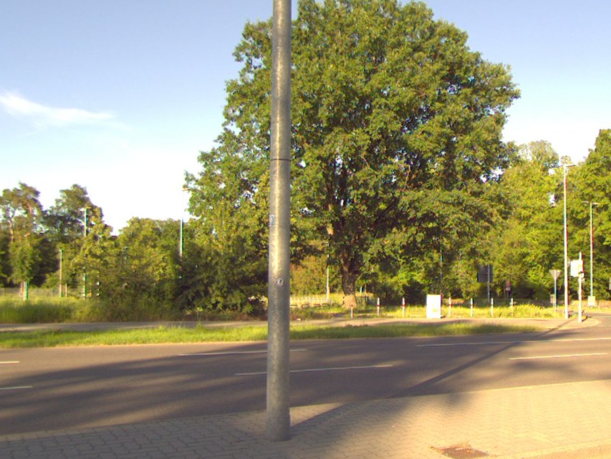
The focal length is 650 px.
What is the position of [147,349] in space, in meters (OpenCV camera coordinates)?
(-3.26, 2.39, 13.47)

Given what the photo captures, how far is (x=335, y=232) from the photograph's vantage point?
41.1 metres

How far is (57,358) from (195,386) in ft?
14.5

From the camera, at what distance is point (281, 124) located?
18.7ft

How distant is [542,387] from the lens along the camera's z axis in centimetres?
784

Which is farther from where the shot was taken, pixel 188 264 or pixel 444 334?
pixel 188 264

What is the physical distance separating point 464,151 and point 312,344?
26.2m

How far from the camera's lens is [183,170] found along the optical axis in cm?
4508

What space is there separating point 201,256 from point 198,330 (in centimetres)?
947

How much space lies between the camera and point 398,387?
8.36 meters

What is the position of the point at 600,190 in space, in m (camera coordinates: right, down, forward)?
(35.07, -4.44, 75.54)

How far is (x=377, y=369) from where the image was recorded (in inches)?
401

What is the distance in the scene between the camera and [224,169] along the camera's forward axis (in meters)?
41.8

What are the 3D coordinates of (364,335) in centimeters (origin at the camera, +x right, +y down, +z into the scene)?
(166, 289, 1820)

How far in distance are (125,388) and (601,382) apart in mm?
6257

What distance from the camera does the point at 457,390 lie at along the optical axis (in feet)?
24.8

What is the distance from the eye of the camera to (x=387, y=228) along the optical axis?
147ft

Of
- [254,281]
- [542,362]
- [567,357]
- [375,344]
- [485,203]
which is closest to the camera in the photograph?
[542,362]

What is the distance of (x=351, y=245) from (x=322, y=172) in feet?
16.1

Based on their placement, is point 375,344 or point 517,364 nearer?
point 517,364

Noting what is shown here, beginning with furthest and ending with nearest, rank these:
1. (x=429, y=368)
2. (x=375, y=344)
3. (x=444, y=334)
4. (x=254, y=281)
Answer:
(x=254, y=281) > (x=444, y=334) > (x=375, y=344) > (x=429, y=368)

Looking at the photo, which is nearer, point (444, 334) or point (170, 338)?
point (170, 338)

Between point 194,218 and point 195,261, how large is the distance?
1272 cm
